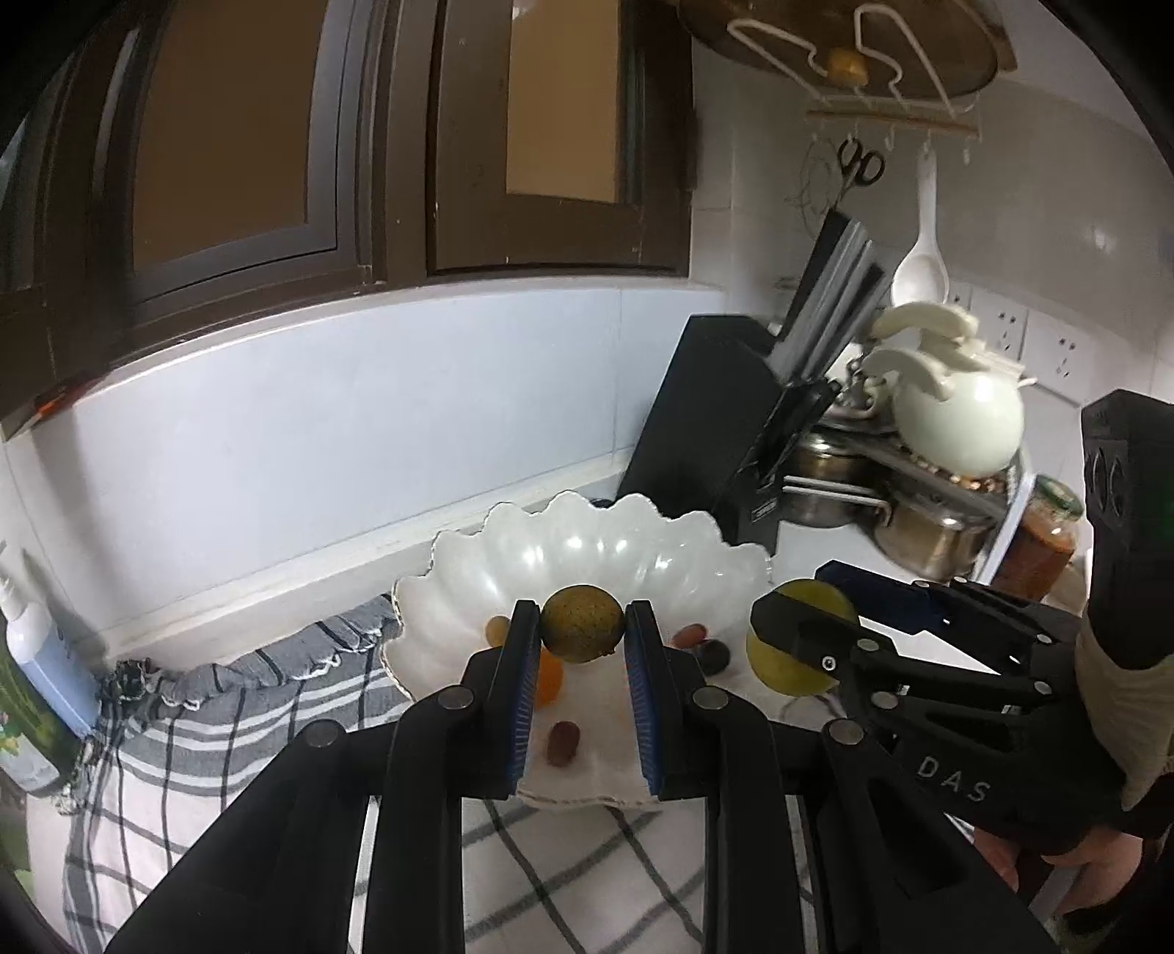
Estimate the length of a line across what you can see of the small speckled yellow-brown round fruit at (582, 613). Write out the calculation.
Physical size ≈ 2.1 cm
Edge pixels: (582, 584), (582, 663)
Apparent size = 663 − 584 = 79 px
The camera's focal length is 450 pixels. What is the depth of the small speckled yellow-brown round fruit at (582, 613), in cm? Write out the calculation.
Distance = focal length × physical size / apparent size = 450 × 2.1 / 79 = 12.0 cm
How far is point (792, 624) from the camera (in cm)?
13.2
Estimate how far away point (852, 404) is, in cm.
42.1
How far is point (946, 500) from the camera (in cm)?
35.0
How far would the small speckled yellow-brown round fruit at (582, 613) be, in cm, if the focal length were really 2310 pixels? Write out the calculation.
Distance = focal length × physical size / apparent size = 2310 × 2.1 / 79 = 61.4 cm
